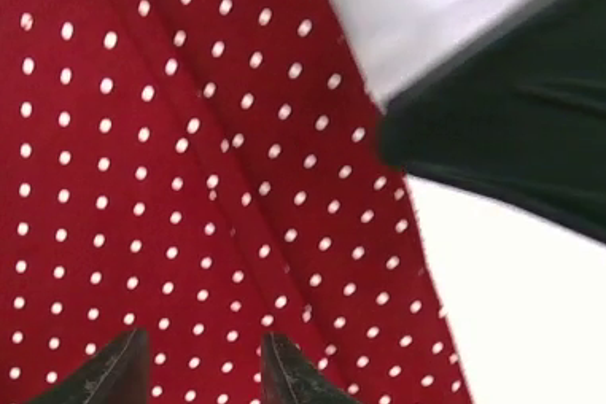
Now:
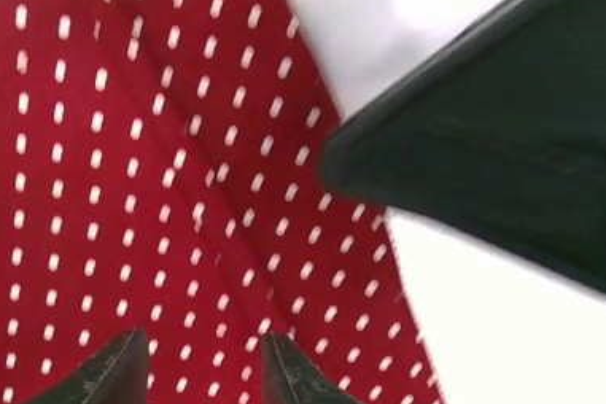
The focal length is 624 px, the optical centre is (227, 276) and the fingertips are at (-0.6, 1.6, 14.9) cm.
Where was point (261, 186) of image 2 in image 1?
[278, 155]
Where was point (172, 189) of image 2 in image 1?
[185, 158]
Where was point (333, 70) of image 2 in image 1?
[355, 31]
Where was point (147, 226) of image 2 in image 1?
[158, 197]
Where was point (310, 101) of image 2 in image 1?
[331, 64]
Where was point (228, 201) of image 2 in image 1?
[243, 170]
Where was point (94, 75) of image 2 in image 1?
[103, 37]
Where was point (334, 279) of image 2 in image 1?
[354, 252]
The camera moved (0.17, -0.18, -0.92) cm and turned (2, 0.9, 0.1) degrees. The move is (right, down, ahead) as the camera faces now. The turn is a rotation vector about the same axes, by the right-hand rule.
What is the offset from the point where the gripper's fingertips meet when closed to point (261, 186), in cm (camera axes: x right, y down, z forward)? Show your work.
In image 1: (278, 155)
Lens distortion: small
Without the rotation = (278, 155) rotated by (-2, -0.9, -0.1) degrees = (268, 178)
Parallax in y = 178 - 186 = -8 px, too small to triangulate
Depth: about 21.5 cm
Right of the camera = (x - centre x) * depth / focal length = (261 - 227) * 21.5 / 624 = 1.2 cm
Down from the camera = (y - centre y) * depth / focal length = (186 - 276) * 21.5 / 624 = -3.1 cm
Offset = (right, down, depth) - fingertips = (1.2, -3.1, 21.5) - (-0.6, 1.6, 14.9) = (1.8, -4.7, 6.6) cm
Would the fingertips close on that exact spot? no
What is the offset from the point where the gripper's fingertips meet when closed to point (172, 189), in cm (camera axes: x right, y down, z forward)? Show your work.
In image 1: (185, 158)
Lens distortion: small
Without the rotation = (185, 158) rotated by (-2, -0.9, -0.1) degrees = (175, 180)
Parallax in y = 180 - 189 = -9 px, too small to triangulate
Depth: about 21.0 cm
Right of the camera = (x - centre x) * depth / focal length = (172 - 227) * 21.0 / 624 = -1.9 cm
Down from the camera = (y - centre y) * depth / focal length = (189 - 276) * 21.0 / 624 = -2.9 cm
Offset = (right, down, depth) - fingertips = (-1.9, -2.9, 21.0) - (-0.6, 1.6, 14.9) = (-1.3, -4.5, 6.1) cm
Would the fingertips close on that exact spot? no
